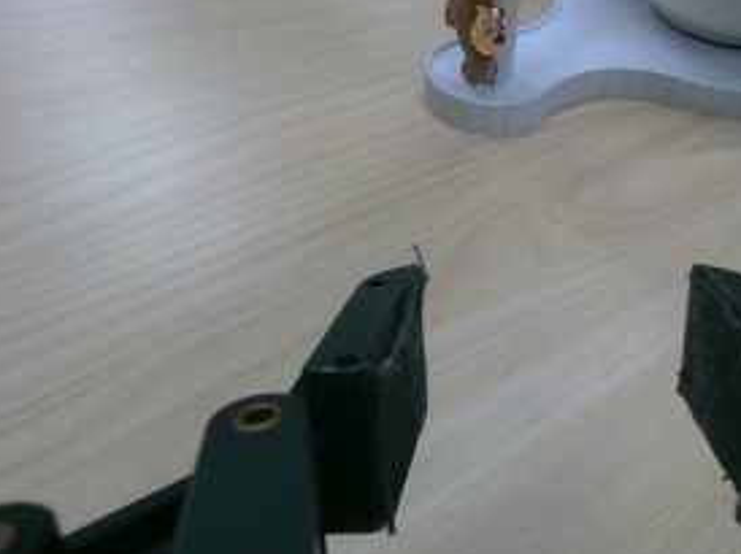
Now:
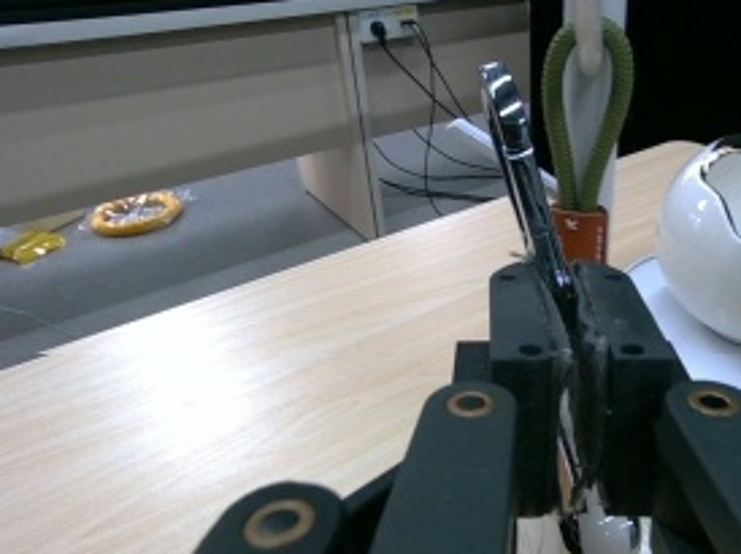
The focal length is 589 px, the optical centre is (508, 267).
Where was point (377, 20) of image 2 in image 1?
out of view
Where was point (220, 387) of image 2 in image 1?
[72, 6]
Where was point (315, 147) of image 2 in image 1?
out of view
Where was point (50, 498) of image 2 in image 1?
out of view
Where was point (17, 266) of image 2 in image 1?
out of view
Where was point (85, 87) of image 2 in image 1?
out of view
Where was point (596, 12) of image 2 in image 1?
out of view
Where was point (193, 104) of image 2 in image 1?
out of view
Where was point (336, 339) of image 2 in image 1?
out of view
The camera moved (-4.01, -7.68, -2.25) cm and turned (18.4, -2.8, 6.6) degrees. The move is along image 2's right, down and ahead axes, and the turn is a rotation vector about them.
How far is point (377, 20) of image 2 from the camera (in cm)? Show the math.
Match in image 1: out of view, so can't triangulate
Depth ≈ 155.1 cm
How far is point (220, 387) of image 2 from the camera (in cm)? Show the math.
Match in image 1: (72, 6)
Lens distortion: small
Corrected for the turn = (72, 6) rotated by (-18.4, 2.8, -6.6) degrees = (129, 258)
Shift in y = 258 − 387 = -129 px
Pixels from centre = 258 − 267 = -9 px
Depth = (focal length × move down − pixels from centre × move ahead) / shift = (589 × (-7.68) − (-9) × (-2.25)) / (-129) = (-4523.52 − 20.25) / (-129) = -4543.77 / (-129) = 35.2 cm
